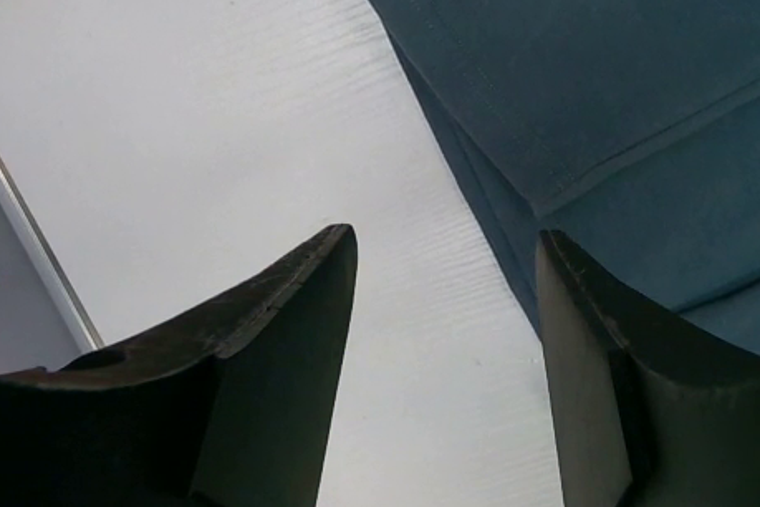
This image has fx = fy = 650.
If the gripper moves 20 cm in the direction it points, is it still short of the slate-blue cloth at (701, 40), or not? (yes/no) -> no
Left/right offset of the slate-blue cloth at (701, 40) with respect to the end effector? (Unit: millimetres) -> Something like 96 mm to the right.
